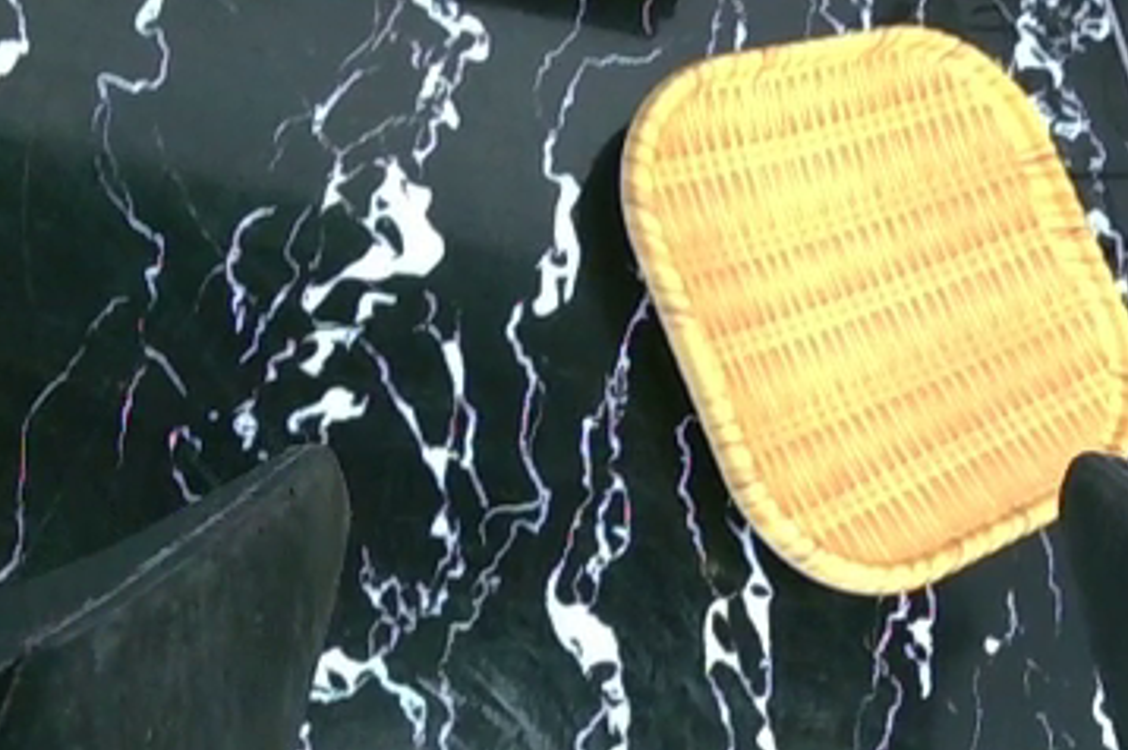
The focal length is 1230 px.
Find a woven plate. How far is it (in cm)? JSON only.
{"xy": [883, 288], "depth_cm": 46.7}
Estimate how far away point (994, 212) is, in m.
0.497
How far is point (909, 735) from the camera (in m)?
0.423
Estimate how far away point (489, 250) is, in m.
0.406
